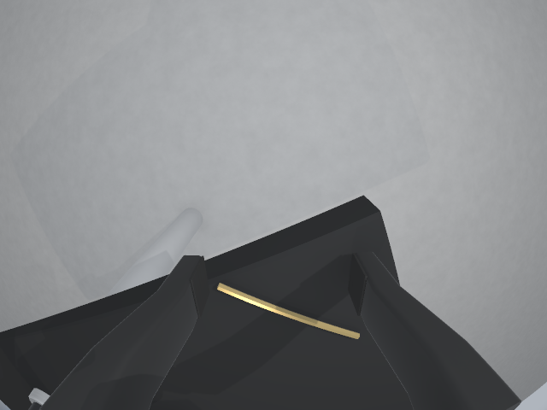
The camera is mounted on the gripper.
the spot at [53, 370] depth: 17.6 centimeters.
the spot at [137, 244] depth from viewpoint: 105.5 centimeters.
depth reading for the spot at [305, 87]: 85.1 centimeters.
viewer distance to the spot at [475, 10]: 69.0 centimeters.
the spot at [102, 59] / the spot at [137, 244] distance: 81.4 centimeters.
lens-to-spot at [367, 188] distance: 95.9 centimeters.
